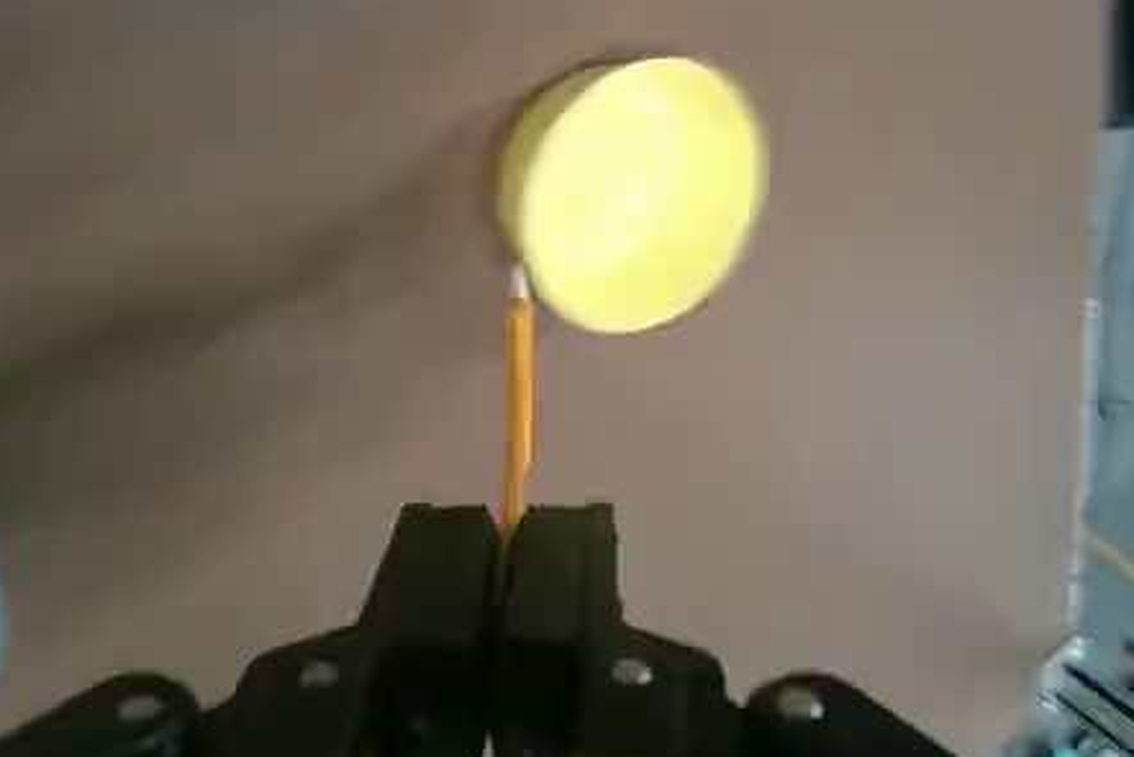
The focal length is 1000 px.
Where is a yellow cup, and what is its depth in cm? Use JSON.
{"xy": [629, 198], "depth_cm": 45.9}
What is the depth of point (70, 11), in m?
0.32
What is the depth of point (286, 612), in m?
0.44
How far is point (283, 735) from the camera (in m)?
0.09
